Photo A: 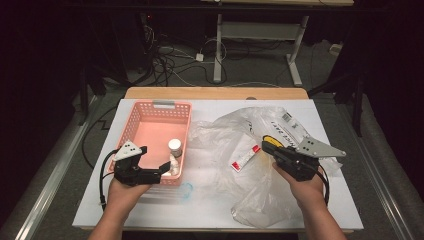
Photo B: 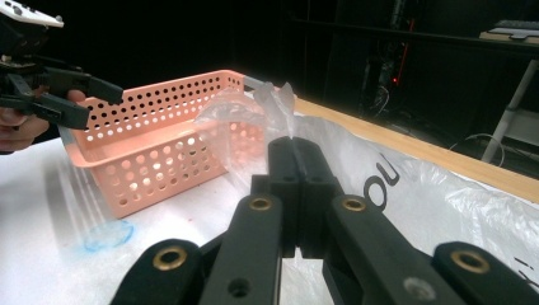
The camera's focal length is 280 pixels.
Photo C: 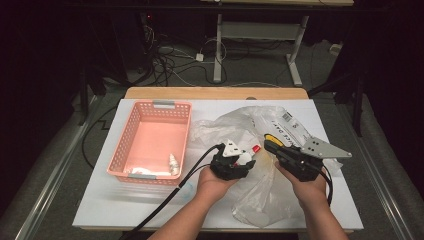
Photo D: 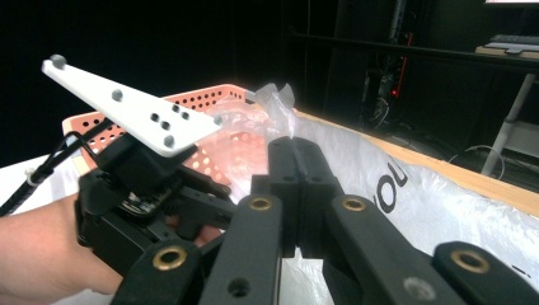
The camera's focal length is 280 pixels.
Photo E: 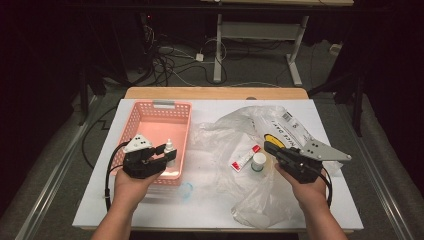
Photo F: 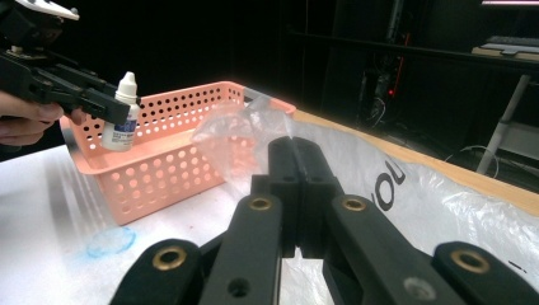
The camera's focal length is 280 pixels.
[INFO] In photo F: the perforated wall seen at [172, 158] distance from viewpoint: 32 centimeters
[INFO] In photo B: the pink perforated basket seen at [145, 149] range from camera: 29 centimeters
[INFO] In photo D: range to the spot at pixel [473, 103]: 141 centimeters
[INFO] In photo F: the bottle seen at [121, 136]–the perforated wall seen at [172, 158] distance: 6 centimeters
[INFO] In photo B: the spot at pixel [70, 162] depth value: 42 centimeters
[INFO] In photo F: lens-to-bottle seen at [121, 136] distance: 29 centimeters
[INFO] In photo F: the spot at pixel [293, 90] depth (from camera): 148 centimeters
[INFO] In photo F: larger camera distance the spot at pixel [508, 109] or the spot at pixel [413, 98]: the spot at pixel [413, 98]
